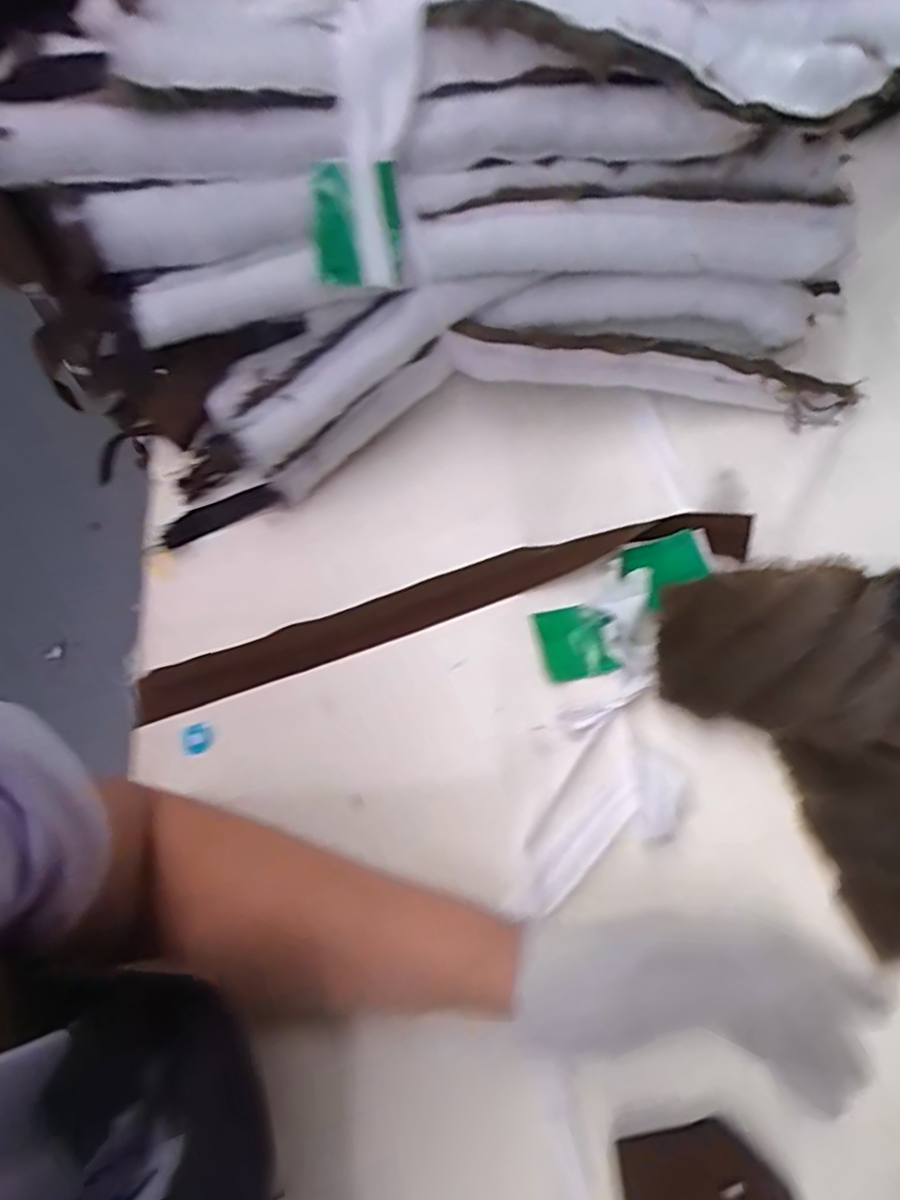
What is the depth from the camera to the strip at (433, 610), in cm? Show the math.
Opposite edges: (136, 692), (750, 520)
Real size across the line of sight ≈ 39.5 cm
Size in the image = √((750 − 136)² + (692 − 520)²) = 638 px
Focal length ≈ 690 px
Depth = focal length × real size / size in the image = 690 × 39.5 / 638 = 42.7 cm
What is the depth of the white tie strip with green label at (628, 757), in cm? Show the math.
Opposite edges: (702, 532), (524, 915)
Real size across the line of sight ≈ 23.8 cm
Size in the image = √((702 − 524)² + (915 − 532)²) = 422 px
Depth = focal length × real size / size in the image = 690 × 23.8 / 422 = 38.9 cm
